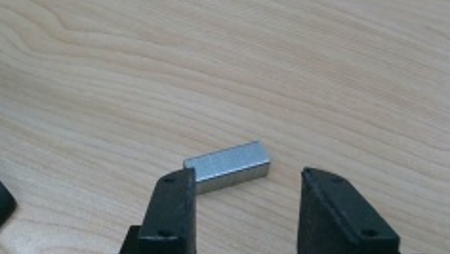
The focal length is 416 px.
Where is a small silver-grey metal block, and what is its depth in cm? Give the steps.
Position in the image: (225, 165)
Endpoints: (223, 149), (233, 184)
Size in the image = sqrt((233 - 223)^2 + (184 - 149)^2) = 36 px
Real size: about 1.5 cm
Distance = focal length * real size / size in the image = 416 * 1.5 / 36 = 17.3 cm
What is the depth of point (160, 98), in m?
0.209
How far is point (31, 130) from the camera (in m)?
0.194
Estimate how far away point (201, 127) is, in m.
0.198
